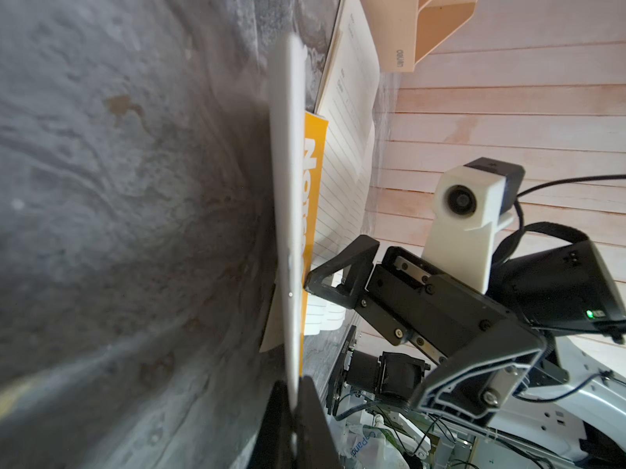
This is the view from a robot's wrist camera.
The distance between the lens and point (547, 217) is 66.0 centimetres.
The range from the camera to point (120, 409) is 7.0 centimetres.
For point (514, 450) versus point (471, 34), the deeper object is point (471, 34).
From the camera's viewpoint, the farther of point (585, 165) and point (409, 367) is point (585, 165).
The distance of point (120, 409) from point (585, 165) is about 87.4 centimetres.
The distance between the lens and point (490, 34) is 63.8 centimetres.
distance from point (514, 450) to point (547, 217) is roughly 48.5 centimetres
